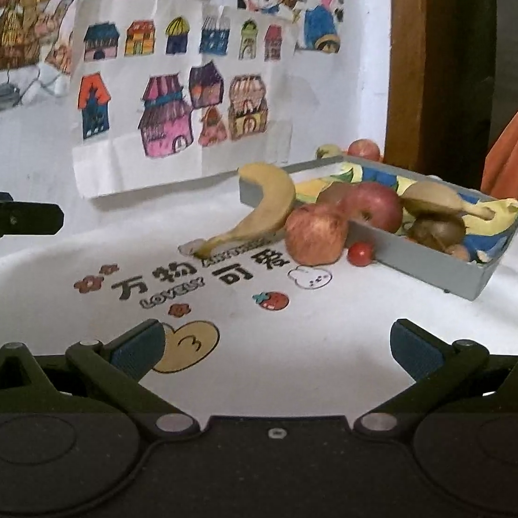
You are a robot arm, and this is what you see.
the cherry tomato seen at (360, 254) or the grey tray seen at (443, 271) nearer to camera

grey tray

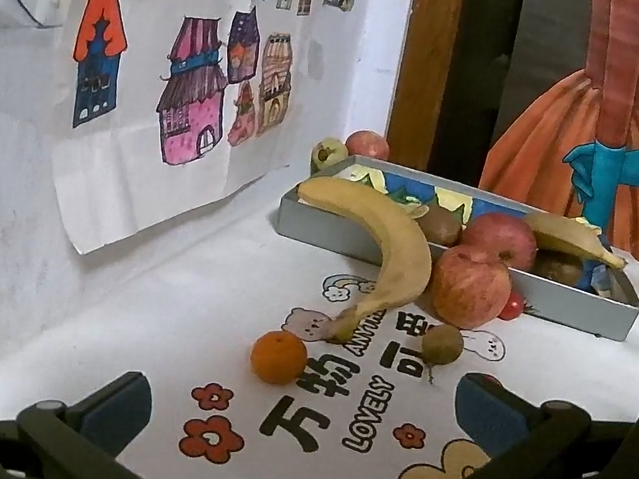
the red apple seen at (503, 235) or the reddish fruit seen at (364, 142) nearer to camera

red apple

